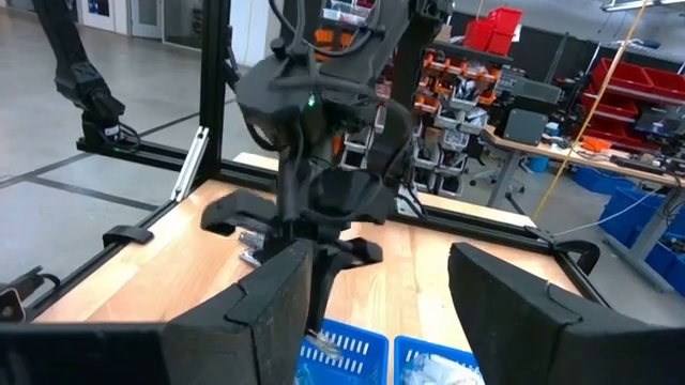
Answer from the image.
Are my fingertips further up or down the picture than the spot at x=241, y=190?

Down.

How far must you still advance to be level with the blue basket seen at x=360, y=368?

17.5 cm.

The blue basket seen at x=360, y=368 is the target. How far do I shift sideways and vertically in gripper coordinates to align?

0.6 cm to the right / 23.9 cm down.

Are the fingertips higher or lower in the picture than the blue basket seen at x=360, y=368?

Higher.

